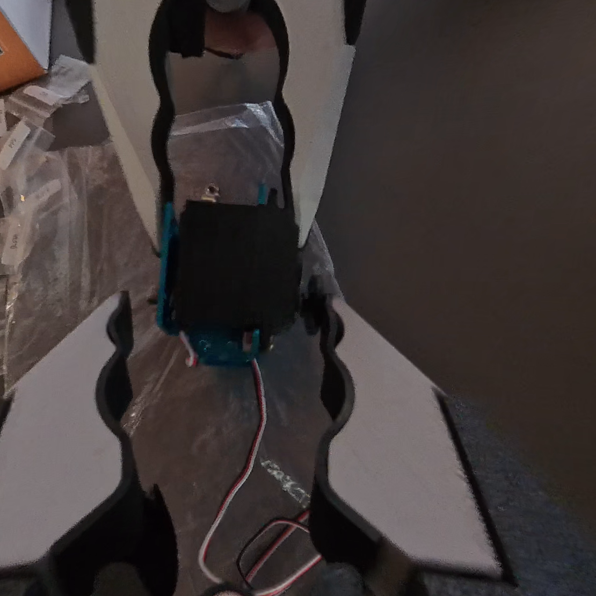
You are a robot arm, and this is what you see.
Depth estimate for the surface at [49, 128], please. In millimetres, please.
274
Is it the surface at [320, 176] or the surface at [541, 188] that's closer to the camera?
surface at [320, 176]
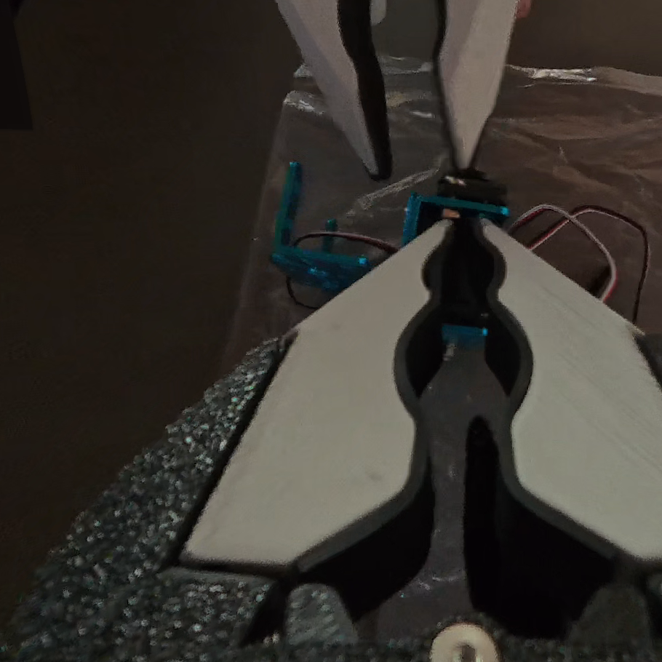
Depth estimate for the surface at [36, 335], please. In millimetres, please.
243
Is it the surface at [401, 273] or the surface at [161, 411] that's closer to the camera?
surface at [401, 273]
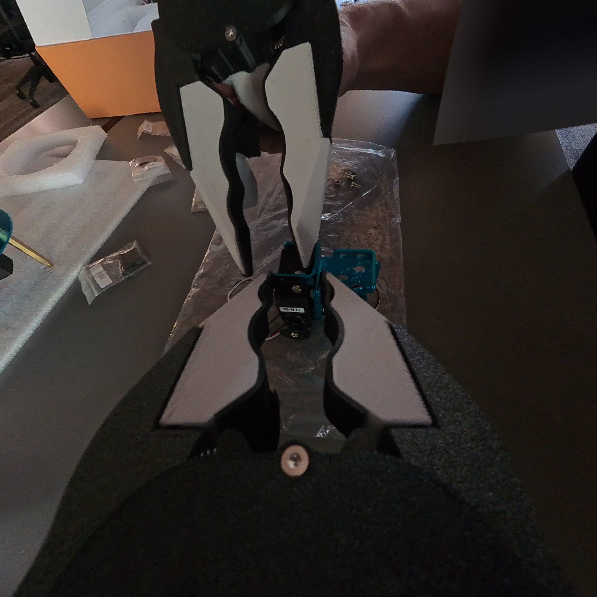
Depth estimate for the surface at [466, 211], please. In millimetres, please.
230
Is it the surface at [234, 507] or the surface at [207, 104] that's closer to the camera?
surface at [234, 507]
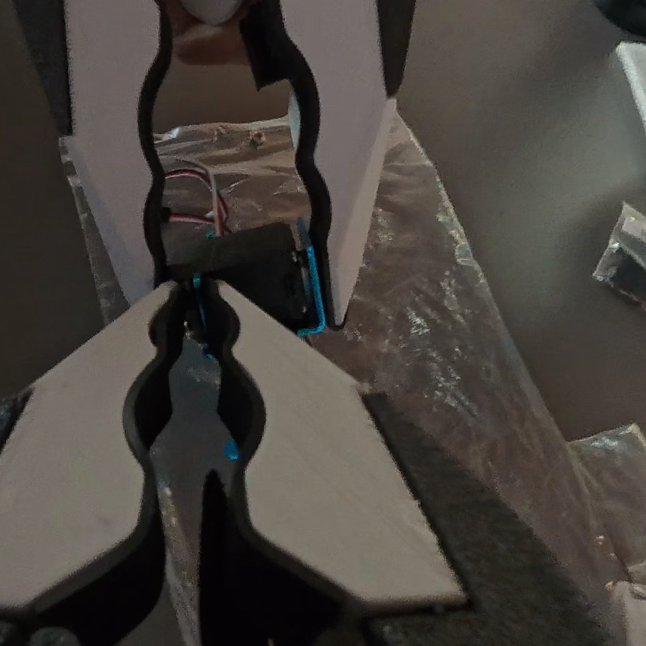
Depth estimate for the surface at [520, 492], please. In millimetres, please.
243
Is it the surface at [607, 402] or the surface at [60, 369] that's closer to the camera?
surface at [60, 369]
